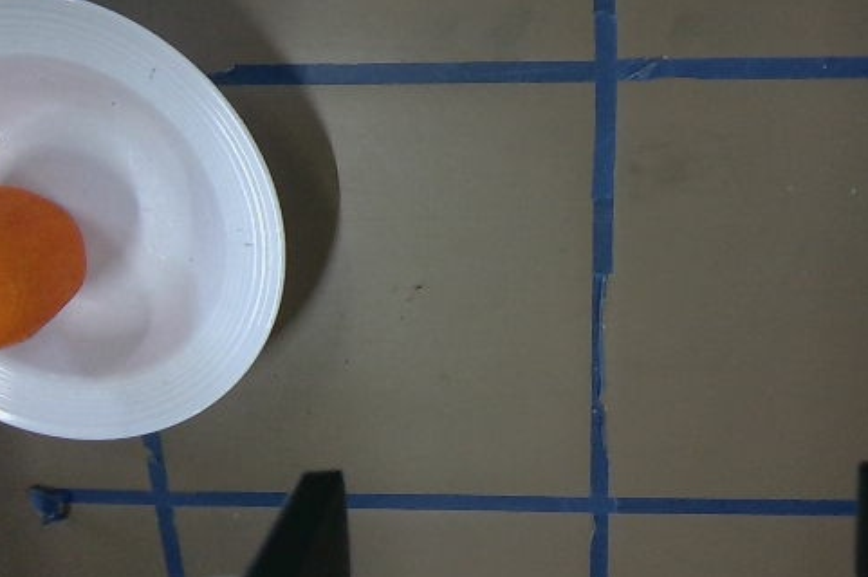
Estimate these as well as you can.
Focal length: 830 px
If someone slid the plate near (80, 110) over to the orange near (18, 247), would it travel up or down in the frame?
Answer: down
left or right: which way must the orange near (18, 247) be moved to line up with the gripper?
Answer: right
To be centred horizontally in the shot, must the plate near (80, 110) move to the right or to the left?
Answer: right
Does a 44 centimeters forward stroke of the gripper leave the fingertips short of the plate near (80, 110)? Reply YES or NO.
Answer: NO
